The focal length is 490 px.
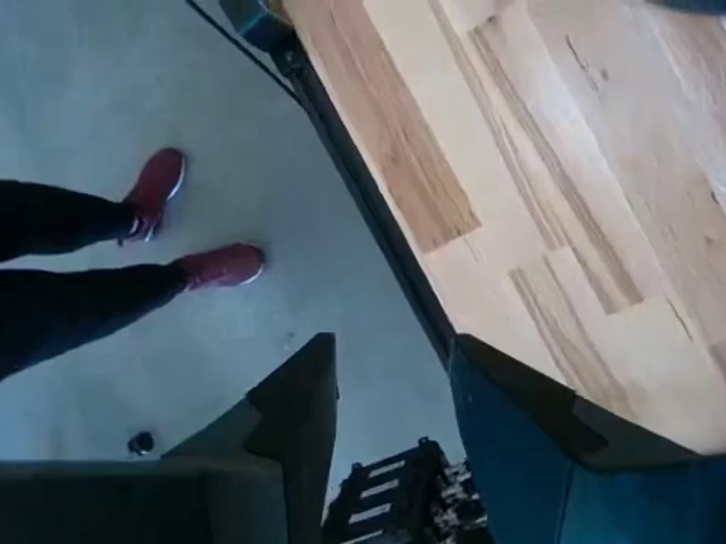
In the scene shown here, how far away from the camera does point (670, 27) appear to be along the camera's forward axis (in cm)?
30.0

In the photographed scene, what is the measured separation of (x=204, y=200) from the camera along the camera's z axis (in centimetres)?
125.8

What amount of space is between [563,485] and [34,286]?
0.86 meters

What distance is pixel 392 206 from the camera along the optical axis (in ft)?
1.18

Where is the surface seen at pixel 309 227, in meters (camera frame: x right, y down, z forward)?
(-0.132, -0.108, 1.193)

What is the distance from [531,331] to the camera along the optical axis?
34.7cm

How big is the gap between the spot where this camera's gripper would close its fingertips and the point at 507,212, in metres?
0.26

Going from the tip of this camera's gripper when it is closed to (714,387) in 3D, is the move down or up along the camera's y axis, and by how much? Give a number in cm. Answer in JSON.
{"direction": "down", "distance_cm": 5.7}

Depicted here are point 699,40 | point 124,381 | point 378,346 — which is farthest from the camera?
point 124,381

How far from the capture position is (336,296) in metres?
1.20

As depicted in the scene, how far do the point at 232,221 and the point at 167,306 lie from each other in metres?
0.32

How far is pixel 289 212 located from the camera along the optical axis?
1.20m

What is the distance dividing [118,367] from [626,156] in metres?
1.45

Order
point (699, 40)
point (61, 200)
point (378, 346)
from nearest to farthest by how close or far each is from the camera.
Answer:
1. point (699, 40)
2. point (61, 200)
3. point (378, 346)

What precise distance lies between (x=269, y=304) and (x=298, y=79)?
933 mm

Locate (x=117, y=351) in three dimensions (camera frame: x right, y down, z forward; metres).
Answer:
(-0.717, 0.232, 1.402)

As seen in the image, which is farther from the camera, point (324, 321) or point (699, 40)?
point (324, 321)

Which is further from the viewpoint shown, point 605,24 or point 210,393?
point 210,393

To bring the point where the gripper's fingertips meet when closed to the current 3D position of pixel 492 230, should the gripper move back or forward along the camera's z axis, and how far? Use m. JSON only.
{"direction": "forward", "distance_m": 0.234}

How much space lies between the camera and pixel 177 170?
125.1 centimetres

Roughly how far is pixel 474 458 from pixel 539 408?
26mm

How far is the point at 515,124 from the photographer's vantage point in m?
0.33

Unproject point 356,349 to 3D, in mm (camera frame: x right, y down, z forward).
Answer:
(-18, 192, 1204)

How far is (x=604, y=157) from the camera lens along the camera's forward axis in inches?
12.58

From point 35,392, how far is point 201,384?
0.63 metres

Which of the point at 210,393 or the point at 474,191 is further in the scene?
the point at 210,393

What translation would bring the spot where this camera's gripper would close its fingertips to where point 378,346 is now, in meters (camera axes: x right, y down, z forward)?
(0.030, 0.162, 1.079)
